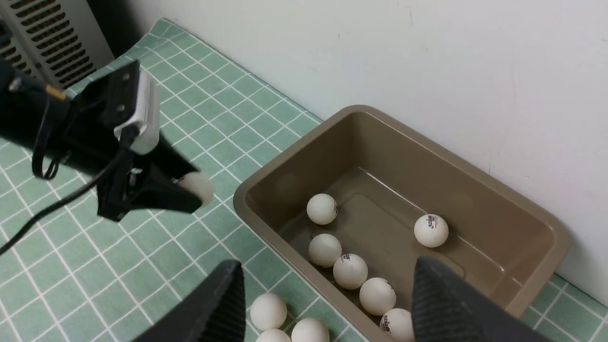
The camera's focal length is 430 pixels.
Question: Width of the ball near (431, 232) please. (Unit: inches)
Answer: about 1.6 in

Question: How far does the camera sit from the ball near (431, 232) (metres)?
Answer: about 0.531 m

